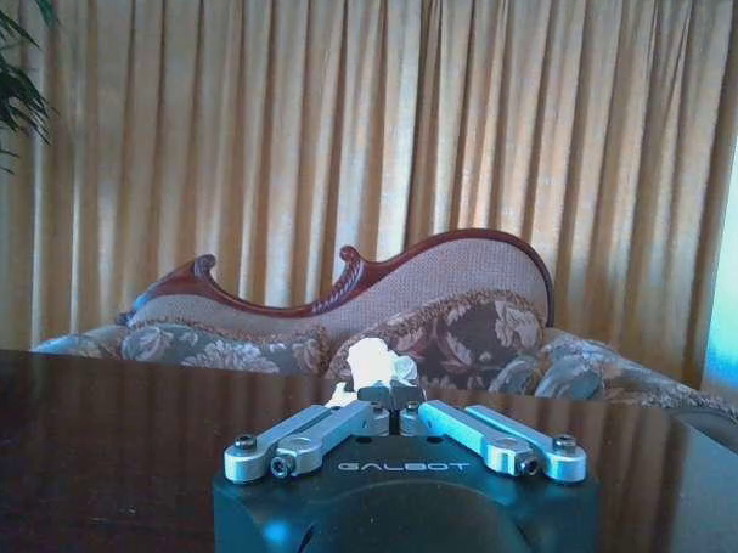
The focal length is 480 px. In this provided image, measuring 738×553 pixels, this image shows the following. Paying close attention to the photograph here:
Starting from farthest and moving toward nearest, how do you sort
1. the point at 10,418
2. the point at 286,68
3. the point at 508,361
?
the point at 286,68 > the point at 508,361 > the point at 10,418

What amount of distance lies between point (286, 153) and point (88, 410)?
1.997 m

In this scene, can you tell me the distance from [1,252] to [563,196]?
286.4 centimetres

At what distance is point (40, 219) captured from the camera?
7.838ft

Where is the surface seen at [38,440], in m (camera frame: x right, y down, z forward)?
(-0.306, 0.152, 0.430)

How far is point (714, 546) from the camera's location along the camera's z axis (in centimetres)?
35.7

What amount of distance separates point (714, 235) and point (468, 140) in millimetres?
1291

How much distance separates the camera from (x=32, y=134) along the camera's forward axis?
2.358m

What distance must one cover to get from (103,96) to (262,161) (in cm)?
85.1

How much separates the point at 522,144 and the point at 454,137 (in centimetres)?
34.1

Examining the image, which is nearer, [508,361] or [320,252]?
[508,361]

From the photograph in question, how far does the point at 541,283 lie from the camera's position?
1.823 metres

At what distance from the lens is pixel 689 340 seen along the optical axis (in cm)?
238.2

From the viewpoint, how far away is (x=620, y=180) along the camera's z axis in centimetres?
237.4

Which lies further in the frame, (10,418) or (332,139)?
(332,139)

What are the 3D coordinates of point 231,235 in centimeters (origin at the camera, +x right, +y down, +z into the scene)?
(-69.4, -20.9, 240.3)

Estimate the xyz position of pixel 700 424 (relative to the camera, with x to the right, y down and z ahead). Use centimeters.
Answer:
(69.5, 31.1, 98.8)

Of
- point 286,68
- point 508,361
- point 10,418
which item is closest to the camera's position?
point 10,418

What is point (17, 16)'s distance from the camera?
230.3 cm

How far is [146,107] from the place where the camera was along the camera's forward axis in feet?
7.722

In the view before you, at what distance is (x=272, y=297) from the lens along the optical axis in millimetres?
2414

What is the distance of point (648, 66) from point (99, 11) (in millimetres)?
2696

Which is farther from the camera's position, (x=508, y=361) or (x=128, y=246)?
(x=128, y=246)
